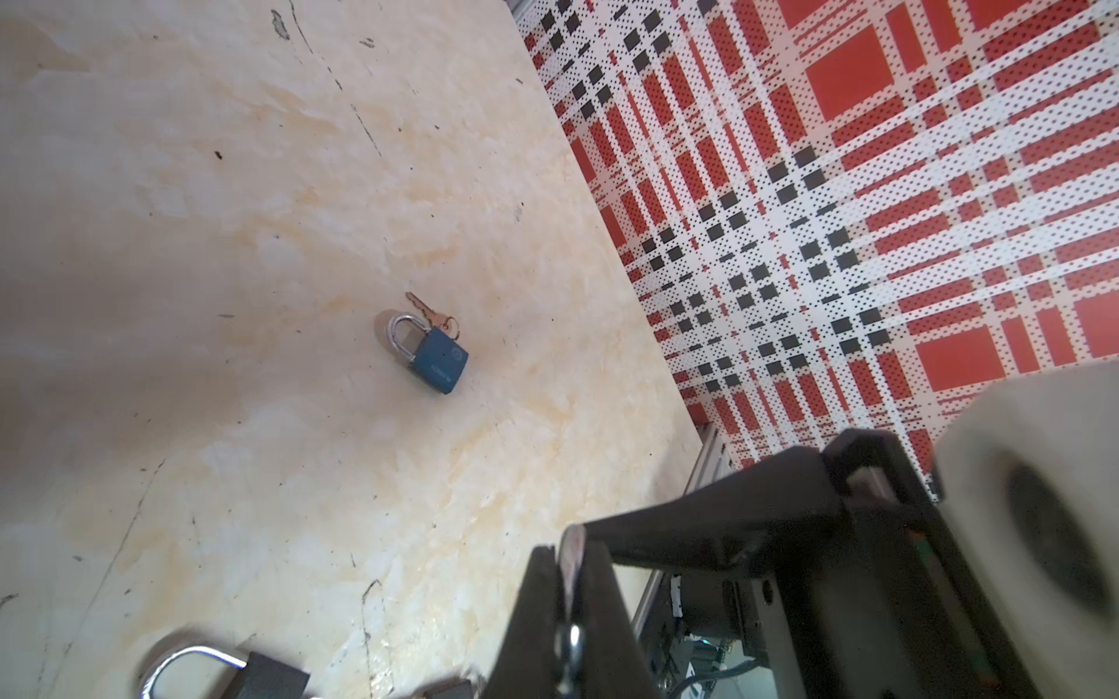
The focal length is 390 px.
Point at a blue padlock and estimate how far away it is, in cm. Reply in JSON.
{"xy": [437, 362], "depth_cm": 28.9}
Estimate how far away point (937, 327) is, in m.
0.50
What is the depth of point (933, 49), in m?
0.43
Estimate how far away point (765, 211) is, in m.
0.56
